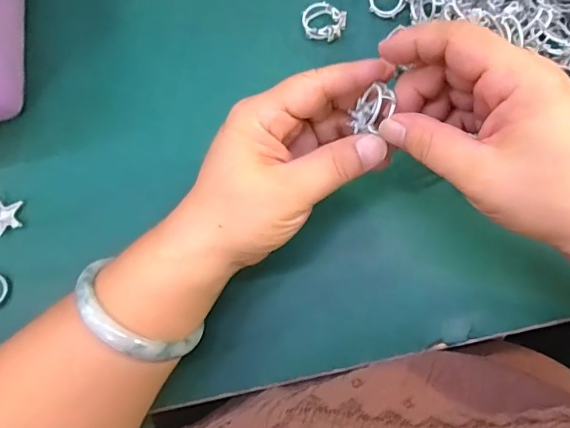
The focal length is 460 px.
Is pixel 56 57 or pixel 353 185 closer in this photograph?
pixel 353 185

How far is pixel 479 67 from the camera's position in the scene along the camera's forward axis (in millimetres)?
171

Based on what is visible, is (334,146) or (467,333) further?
(467,333)

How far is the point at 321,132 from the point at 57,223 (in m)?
0.195

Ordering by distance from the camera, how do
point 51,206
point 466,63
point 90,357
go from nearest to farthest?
point 466,63, point 90,357, point 51,206

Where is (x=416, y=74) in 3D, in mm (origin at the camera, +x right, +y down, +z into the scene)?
(64, -68, 207)

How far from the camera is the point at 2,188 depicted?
1.110ft

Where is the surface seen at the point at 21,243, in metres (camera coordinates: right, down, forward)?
(-0.164, 0.017, 0.333)

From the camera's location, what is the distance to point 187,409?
0.290m

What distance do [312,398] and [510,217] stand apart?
118 millimetres

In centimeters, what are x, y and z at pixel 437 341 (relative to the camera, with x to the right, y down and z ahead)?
(9.3, 7.6, 26.9)

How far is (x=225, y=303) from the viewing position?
0.298m

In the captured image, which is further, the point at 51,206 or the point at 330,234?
the point at 51,206

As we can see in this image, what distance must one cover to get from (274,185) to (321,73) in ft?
0.194

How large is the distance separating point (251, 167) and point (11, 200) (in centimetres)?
19.8

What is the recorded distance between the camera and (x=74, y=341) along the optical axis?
0.798 ft

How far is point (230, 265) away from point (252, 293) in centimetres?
6.2

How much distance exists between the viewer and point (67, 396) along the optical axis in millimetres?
241

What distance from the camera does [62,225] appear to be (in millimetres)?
337

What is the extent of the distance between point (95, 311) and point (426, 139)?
0.581 ft

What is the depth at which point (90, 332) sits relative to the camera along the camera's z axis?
242mm

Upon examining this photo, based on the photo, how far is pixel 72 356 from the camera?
24.2 cm

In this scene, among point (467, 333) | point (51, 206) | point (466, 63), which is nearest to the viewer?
point (466, 63)
